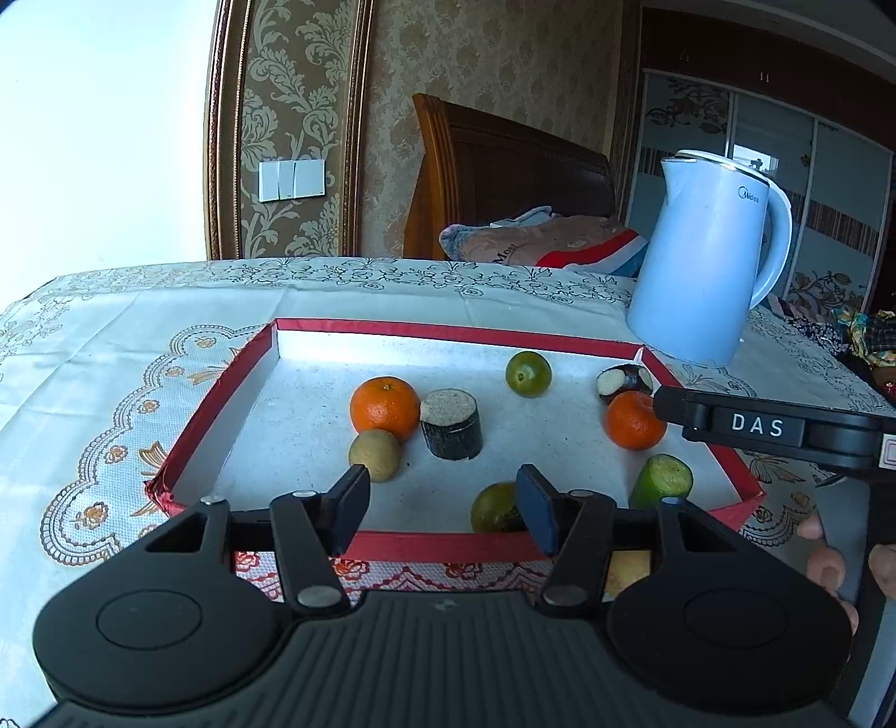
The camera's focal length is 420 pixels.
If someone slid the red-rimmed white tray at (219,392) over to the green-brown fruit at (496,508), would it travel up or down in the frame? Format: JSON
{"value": "down"}

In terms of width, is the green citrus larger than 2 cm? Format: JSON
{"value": true}

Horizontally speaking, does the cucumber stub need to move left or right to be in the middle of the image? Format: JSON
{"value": "left"}

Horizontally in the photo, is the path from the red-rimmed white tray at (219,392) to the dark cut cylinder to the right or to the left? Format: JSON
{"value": "right"}

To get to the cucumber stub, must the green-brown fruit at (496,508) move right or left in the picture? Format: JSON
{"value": "right"}

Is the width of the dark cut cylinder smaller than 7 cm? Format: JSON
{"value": true}

